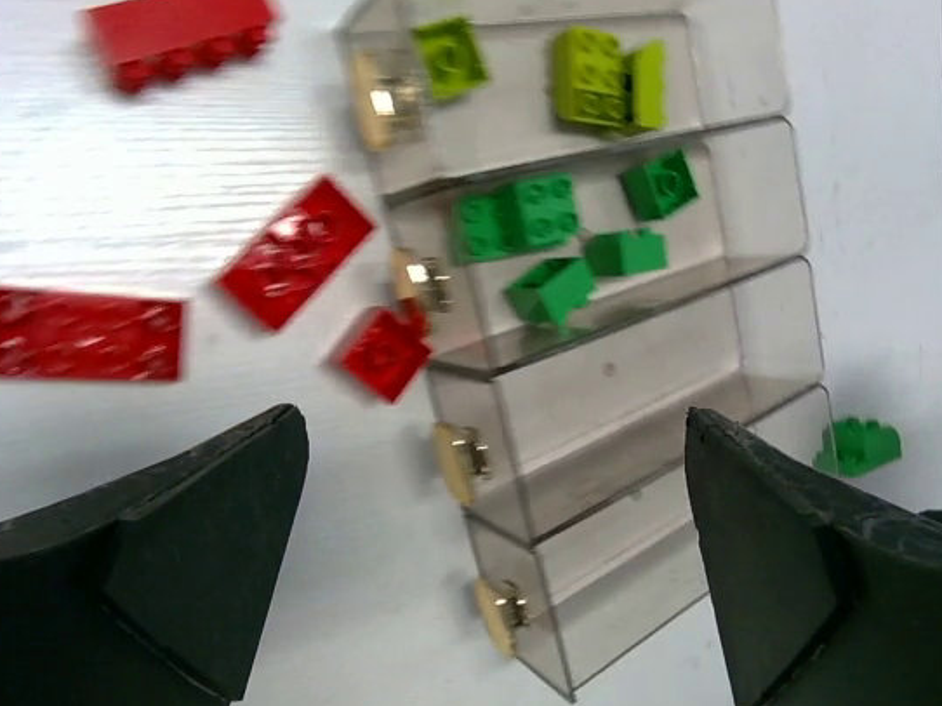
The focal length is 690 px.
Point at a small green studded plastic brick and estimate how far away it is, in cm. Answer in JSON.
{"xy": [447, 44], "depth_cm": 30.8}
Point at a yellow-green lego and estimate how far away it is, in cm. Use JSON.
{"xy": [590, 65], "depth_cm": 35.0}
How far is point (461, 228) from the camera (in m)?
0.27
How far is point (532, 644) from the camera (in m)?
0.32
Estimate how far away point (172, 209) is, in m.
0.27
